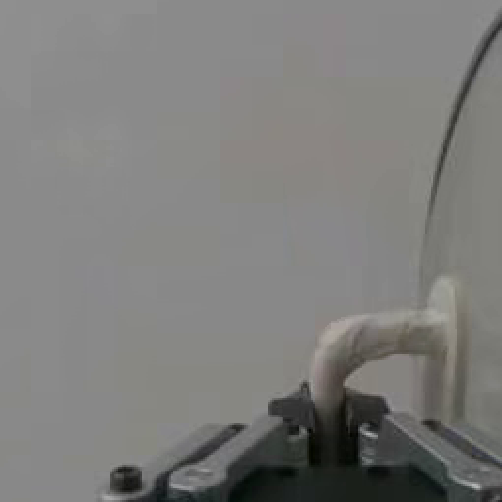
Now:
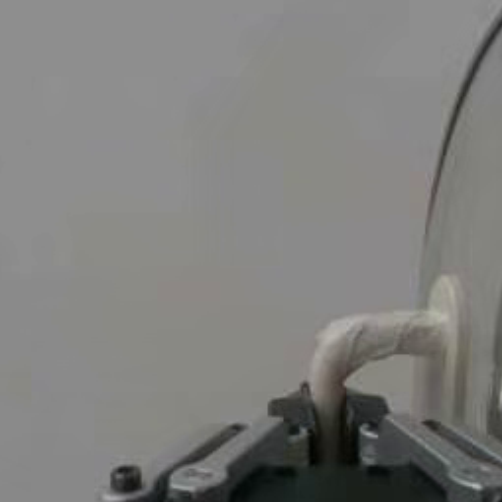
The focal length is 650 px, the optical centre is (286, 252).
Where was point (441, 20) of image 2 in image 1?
out of view
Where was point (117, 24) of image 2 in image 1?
out of view
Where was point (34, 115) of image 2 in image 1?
out of view
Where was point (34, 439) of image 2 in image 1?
[173, 21]
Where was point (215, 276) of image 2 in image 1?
out of view
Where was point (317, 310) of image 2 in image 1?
out of view
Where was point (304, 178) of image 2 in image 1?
out of view
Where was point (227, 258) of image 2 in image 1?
out of view
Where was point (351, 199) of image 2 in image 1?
out of view
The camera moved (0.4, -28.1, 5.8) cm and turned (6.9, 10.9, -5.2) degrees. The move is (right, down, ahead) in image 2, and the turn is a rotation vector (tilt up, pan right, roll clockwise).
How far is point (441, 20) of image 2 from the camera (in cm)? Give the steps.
Same point in image 1: out of view, so can't triangulate
Estimated depth ~ 58.7 cm
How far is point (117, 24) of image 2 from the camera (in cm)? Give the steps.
Same point in image 1: out of view, so can't triangulate
Estimated depth ~ 56.8 cm
